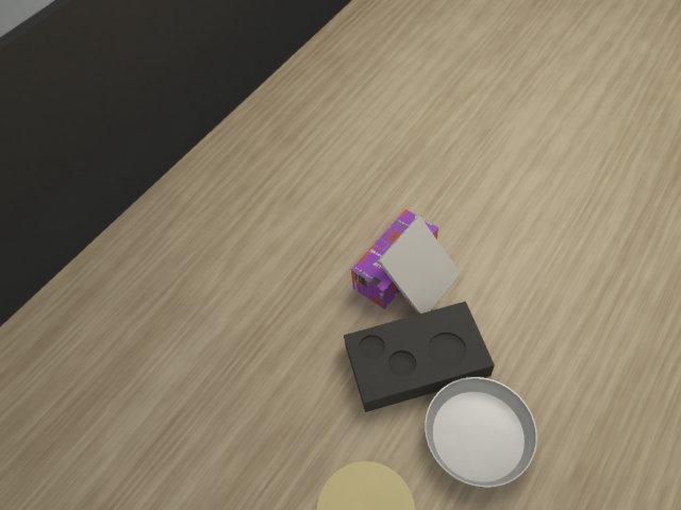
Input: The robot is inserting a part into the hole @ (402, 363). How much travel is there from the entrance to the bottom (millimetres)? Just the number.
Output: 6
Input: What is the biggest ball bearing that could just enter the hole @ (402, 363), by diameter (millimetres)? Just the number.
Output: 31
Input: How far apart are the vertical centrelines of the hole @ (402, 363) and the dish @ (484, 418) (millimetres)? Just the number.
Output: 107
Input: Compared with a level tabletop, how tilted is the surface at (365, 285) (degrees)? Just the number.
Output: 89
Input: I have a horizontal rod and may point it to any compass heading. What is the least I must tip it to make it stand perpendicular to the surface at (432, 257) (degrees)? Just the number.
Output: 43
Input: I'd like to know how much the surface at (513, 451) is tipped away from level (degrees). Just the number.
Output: 0
